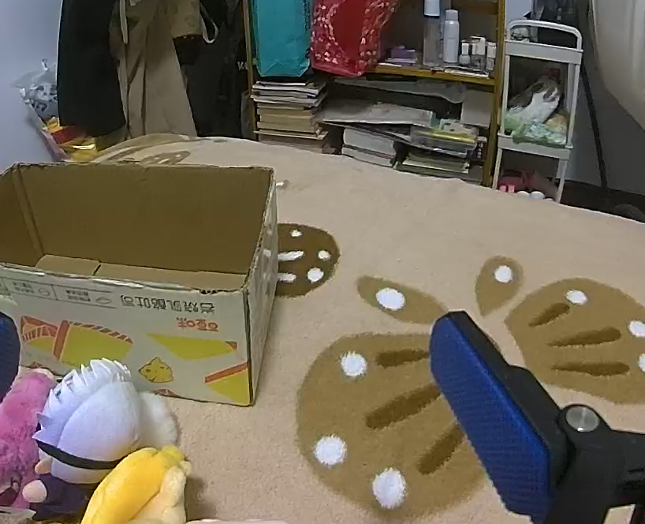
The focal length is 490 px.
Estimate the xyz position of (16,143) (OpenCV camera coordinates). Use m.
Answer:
(-0.912, -0.335, 1.220)

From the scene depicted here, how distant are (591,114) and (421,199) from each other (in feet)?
3.258

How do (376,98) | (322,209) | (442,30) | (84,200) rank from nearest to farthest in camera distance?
(84,200), (322,209), (442,30), (376,98)

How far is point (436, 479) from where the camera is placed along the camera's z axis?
0.286m

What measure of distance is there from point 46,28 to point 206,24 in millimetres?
503

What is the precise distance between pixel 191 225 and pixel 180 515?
25.8 centimetres

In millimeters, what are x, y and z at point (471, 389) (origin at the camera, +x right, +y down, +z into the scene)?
(31, 26, 93)

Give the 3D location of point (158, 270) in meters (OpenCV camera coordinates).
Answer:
(-0.151, 0.010, 0.434)

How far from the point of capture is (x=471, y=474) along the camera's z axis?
0.935 ft

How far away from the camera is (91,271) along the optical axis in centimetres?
42.3

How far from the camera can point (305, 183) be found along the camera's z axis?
615mm

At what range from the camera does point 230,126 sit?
1.395 m

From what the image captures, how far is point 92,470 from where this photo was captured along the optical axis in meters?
0.213

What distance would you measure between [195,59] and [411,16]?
2.070 feet

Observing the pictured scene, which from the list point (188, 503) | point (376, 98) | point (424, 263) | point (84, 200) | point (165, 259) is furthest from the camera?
point (376, 98)

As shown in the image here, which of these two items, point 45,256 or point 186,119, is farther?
point 186,119

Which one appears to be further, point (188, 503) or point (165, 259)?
point (165, 259)

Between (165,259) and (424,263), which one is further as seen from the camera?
(424,263)

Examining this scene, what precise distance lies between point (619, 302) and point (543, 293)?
0.273 ft

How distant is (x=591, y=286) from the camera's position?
43.4 centimetres

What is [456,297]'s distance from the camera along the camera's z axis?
1.407 feet

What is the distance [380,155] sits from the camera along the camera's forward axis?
1302 millimetres

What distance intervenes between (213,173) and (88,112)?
1.033m
